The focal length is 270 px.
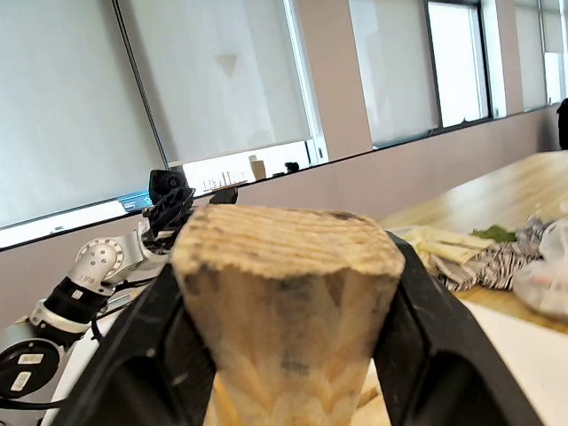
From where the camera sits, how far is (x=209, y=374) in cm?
7.1

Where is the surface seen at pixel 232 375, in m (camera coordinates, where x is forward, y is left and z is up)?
(0.071, 0.015, -0.040)

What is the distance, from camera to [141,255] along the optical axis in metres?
0.36

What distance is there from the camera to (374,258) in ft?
0.20

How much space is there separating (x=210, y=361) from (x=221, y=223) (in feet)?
0.12

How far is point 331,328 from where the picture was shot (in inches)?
2.47

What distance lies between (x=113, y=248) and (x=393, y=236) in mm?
395

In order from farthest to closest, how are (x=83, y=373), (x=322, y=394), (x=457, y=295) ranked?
(x=457, y=295) → (x=322, y=394) → (x=83, y=373)

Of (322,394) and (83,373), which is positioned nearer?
(83,373)

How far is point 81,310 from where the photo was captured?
0.35 metres

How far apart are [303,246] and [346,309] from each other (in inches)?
0.68

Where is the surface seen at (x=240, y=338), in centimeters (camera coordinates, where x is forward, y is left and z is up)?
(6.4, 1.2, -2.8)

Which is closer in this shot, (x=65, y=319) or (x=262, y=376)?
(x=262, y=376)

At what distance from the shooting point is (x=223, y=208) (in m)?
0.07

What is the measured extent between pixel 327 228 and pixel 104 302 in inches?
16.44

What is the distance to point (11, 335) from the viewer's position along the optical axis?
0.32 m

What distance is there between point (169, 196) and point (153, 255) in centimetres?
8.3

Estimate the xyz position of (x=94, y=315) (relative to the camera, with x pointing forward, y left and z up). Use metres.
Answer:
(0.366, 0.266, -0.127)

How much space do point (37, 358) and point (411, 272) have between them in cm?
44.9

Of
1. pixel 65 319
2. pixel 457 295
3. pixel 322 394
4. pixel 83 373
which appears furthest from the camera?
pixel 457 295

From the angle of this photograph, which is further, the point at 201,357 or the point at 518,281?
the point at 518,281

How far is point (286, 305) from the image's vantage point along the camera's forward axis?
6.0cm

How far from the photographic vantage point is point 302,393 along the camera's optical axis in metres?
0.07
